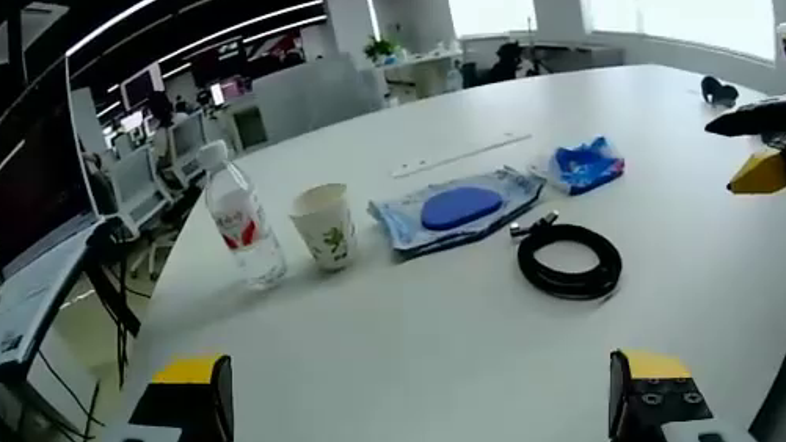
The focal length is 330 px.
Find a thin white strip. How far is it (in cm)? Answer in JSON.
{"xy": [460, 152], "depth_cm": 60.5}
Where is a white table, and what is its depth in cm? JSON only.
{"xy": [394, 342], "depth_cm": 26.8}
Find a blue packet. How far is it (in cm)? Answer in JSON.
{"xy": [585, 162], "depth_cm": 45.0}
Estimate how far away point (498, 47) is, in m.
2.571
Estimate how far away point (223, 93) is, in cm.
284.8
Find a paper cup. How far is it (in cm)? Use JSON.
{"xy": [327, 226], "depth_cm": 33.6}
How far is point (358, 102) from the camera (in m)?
1.311
